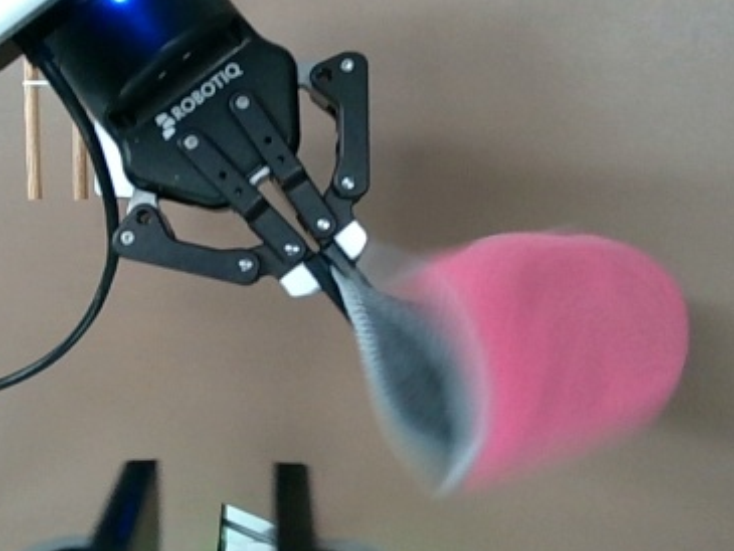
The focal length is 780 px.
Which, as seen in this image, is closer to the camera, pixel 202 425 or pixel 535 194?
pixel 535 194

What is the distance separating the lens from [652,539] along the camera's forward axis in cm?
62.3

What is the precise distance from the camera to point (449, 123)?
664 mm

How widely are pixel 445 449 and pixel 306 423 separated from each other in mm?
496

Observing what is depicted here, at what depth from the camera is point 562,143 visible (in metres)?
0.620

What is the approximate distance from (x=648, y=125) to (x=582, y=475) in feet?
0.898

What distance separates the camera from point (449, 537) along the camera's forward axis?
2.329 feet

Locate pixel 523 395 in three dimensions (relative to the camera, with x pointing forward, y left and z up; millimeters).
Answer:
(298, -56, -43)

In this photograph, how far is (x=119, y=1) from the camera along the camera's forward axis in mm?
259

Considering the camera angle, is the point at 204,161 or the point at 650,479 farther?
the point at 650,479

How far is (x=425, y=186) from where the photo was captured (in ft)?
2.239

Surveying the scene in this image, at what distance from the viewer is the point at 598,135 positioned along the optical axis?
60.5 centimetres

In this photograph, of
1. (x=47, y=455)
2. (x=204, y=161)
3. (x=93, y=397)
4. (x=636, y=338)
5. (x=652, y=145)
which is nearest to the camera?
(x=204, y=161)

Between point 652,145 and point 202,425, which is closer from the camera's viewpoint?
point 652,145

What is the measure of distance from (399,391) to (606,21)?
0.411 meters

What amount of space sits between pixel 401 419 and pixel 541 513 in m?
0.411

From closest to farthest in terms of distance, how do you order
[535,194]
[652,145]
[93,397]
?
1. [652,145]
2. [535,194]
3. [93,397]

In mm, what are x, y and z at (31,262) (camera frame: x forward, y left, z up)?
(973, 438, 16)

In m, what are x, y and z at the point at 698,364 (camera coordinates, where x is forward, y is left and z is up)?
(0.591, -0.234, -0.063)

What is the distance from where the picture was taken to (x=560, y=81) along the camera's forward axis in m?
0.614

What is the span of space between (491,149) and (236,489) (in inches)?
17.63

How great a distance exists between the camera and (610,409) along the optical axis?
34.3 centimetres

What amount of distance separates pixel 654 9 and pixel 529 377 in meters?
0.385
